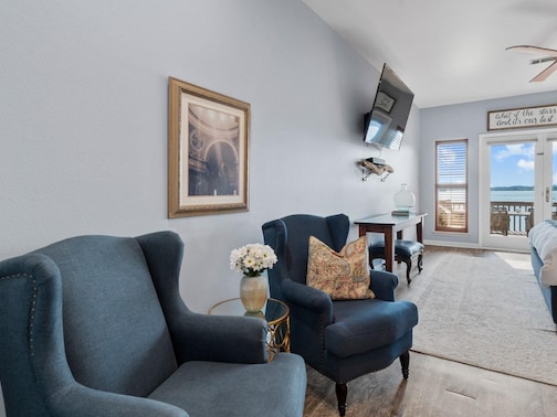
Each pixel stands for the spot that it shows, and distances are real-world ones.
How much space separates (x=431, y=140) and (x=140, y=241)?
5.98 meters

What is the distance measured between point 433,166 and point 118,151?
19.4ft

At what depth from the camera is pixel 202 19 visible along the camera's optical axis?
1.82 meters

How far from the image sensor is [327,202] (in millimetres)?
3090

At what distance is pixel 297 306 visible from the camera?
6.03 ft

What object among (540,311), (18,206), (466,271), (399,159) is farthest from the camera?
(399,159)

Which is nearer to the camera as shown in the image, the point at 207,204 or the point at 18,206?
the point at 18,206

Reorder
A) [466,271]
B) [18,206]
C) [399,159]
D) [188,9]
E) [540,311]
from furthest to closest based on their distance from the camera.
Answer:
[399,159] > [466,271] > [540,311] > [188,9] > [18,206]

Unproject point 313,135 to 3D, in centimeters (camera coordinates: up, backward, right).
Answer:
(66, -286, 32)

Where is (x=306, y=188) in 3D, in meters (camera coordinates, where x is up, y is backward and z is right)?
(0.18, -2.78, 0.25)

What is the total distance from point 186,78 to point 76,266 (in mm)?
1092

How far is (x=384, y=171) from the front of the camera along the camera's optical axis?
4047mm

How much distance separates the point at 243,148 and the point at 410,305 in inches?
55.4

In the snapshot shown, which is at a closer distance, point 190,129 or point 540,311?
point 190,129

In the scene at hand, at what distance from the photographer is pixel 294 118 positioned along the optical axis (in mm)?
2606

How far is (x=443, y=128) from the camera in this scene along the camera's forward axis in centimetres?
586

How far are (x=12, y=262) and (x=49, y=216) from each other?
37 centimetres

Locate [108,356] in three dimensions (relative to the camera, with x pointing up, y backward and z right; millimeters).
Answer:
(-471, -1085, -535)

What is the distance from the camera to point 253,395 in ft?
3.52

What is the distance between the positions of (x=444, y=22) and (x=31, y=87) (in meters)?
3.23

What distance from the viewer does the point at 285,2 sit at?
2.48 metres

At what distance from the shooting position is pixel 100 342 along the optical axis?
1073mm

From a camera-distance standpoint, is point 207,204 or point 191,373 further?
point 207,204
